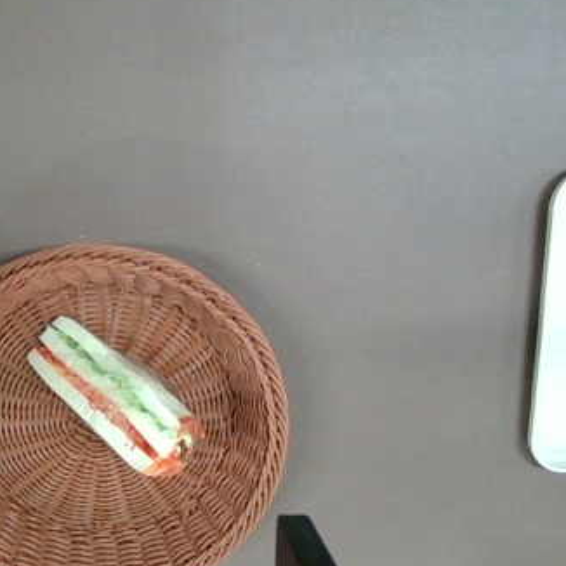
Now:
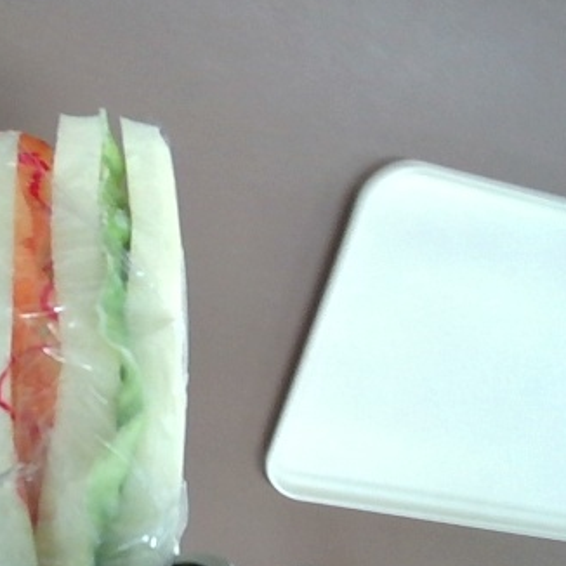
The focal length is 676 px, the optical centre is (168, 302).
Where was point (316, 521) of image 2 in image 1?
out of view
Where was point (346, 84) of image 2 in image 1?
[515, 123]
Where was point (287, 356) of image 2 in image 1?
[524, 350]
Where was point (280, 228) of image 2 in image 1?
[492, 247]
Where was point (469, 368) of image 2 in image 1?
out of view
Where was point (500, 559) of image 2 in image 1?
out of view
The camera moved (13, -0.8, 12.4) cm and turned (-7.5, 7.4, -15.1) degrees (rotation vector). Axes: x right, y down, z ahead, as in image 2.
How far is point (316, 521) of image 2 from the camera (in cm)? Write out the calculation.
Same point in image 1: out of view, so can't triangulate
Depth by eye ≈ 54.3 cm
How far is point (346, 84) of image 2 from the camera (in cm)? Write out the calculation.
Same point in image 1: (515, 123)
Lens distortion: small
With the camera's turn undone = (515, 123) rotated by (7.5, -7.4, 15.1) degrees = (466, 124)
Disparity in x = 466 - 346 = 120 px
Pixels from centre = 466 - 168 = 298 px
Depth = (focal length · move right - pixels from centre · move ahead) / disparity = (676 · 13 - 298 · 12.4) / 120 = (8788 - 3695.2) / 120 = 5092.8 / 120 = 42.4 cm
